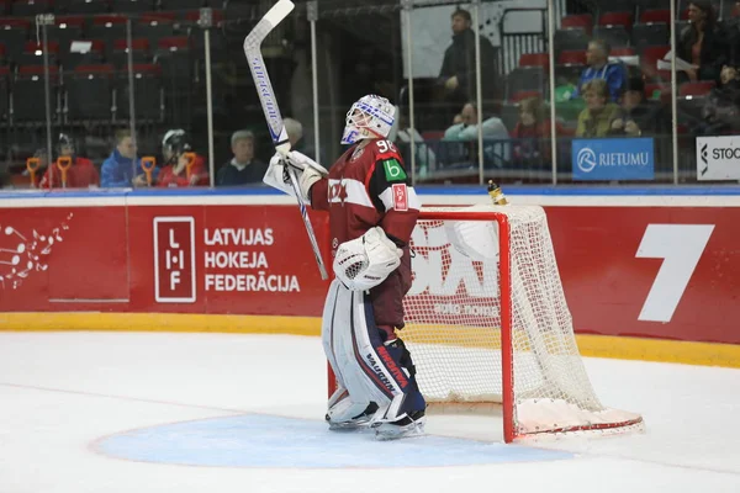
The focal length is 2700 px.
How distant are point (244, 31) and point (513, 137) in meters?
2.83

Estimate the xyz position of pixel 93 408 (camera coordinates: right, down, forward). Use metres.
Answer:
(-1.30, 0.76, 12.71)

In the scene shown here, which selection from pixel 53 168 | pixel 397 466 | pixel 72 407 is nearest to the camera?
pixel 397 466

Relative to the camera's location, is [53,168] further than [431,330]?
Yes

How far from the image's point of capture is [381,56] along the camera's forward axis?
56.7 feet

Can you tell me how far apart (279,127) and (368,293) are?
37.2 inches

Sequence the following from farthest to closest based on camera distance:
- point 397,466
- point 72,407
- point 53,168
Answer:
point 53,168 > point 72,407 > point 397,466

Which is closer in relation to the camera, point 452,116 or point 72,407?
point 72,407

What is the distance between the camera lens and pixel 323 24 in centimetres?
1771

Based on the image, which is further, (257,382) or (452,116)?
(452,116)

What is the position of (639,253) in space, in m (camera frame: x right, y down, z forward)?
(1.48, 0.04, 14.84)

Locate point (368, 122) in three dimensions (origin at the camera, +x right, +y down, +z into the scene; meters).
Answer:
(-0.01, -0.50, 10.91)

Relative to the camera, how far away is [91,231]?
18470mm

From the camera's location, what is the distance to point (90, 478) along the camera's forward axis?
31.6 feet

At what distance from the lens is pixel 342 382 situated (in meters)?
11.1

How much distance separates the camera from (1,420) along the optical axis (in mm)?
12165

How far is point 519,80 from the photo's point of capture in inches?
634

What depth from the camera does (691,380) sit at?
13549 millimetres

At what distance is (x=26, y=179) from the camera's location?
19.1m

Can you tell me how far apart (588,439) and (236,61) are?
824cm

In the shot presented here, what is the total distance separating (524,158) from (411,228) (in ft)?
18.6

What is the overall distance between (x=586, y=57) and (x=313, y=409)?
405 centimetres

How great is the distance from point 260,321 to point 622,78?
3465 mm
